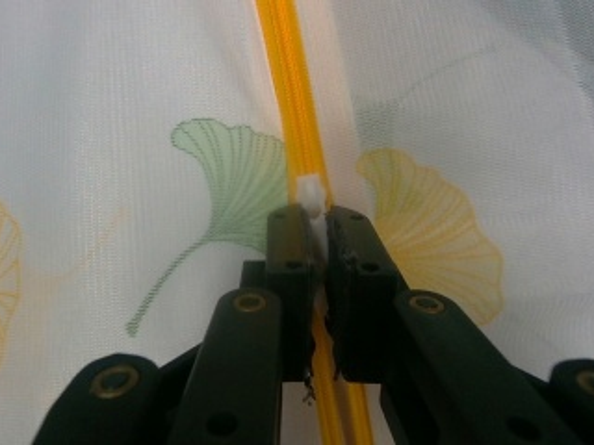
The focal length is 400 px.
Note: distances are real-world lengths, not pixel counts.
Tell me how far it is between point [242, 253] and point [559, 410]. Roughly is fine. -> Around 3 inches, point to point.
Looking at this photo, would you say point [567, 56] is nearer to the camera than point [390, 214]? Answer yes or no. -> No
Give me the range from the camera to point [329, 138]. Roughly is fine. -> Estimated at 4 inches.
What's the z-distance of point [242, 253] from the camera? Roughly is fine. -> The camera is 4 inches from point [242, 253].
